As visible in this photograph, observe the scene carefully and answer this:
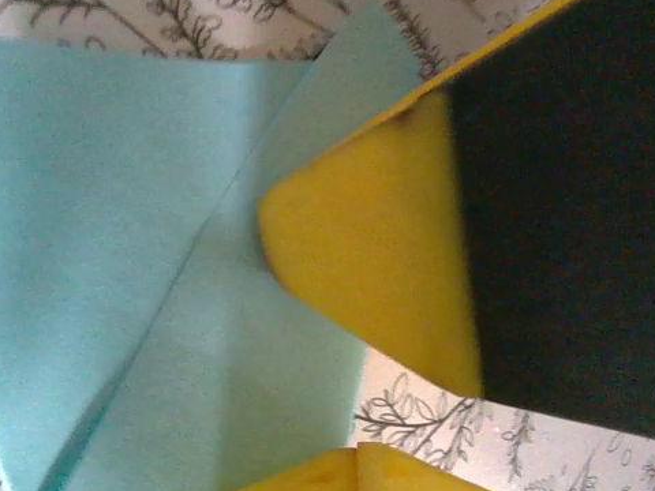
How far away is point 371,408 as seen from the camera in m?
0.102

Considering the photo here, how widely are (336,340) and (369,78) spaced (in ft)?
0.159

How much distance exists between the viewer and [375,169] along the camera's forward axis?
0.193 ft

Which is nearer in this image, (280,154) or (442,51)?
(280,154)

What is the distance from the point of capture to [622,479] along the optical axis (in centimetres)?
17.0

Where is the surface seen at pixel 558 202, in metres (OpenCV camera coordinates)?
(0.022, -0.004, 0.050)

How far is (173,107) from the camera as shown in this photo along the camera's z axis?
0.255 ft

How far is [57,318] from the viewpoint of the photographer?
69 mm

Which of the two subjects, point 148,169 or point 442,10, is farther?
point 442,10

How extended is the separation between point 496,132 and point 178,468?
66 mm

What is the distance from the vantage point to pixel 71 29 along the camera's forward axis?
0.070 m

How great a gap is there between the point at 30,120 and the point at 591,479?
173 millimetres

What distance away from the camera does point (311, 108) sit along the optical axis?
0.092 metres

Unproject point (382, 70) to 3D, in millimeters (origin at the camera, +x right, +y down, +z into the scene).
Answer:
(10, -33, 102)

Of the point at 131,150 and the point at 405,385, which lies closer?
the point at 131,150

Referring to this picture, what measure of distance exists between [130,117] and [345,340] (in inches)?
2.02

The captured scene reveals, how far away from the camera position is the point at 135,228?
0.244 feet

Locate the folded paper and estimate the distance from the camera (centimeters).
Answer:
(112,221), 7.3 centimeters
